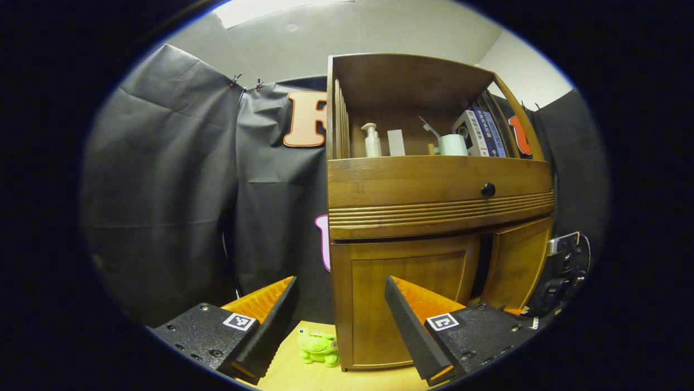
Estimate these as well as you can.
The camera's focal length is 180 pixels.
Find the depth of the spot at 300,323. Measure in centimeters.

58.1 cm

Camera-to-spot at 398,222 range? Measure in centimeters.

26.3 cm

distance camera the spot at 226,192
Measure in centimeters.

48.9 cm

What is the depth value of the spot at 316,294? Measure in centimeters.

60.9 cm

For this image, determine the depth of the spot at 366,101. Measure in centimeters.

65.8 cm

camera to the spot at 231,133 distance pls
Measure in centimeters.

55.5 cm

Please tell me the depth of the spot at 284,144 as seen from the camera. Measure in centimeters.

67.7 cm

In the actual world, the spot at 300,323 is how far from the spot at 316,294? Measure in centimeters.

21.5 cm

